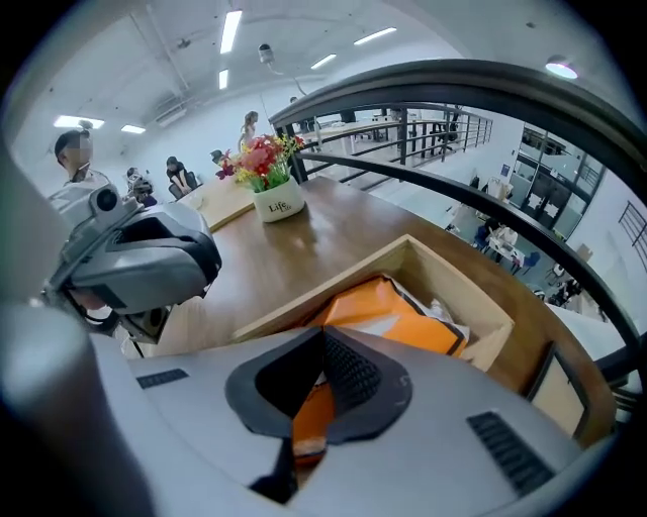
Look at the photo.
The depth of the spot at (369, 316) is 0.12 metres.
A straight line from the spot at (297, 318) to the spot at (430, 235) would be 0.24 metres long.
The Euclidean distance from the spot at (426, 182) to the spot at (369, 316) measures 0.33 metres.
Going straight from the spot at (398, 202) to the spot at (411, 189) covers 0.35 metres.
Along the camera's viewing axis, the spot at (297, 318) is 0.12 metres out.
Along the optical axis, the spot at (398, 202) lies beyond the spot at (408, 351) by 1.31 metres.
